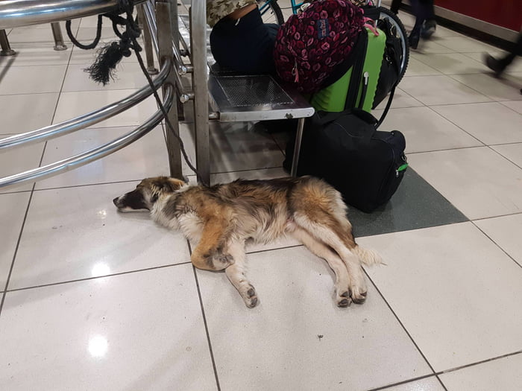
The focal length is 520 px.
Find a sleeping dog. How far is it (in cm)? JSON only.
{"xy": [256, 223], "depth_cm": 169.4}
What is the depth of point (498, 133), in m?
2.453
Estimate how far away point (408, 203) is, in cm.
191.7
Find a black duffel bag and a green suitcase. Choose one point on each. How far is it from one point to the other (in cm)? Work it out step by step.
Black duffel bag: pixel (352, 156), depth ≈ 175.7 cm
Green suitcase: pixel (355, 86), depth ≈ 190.2 cm
Difference in the image plane ≈ 27.1 cm
Depth difference = 190.2 − 175.7 = 14.5 cm
Distance = √(difference in the image plane² + depth difference²) = √(27.1² + 14.5²) = 30.7 cm
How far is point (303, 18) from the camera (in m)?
1.725
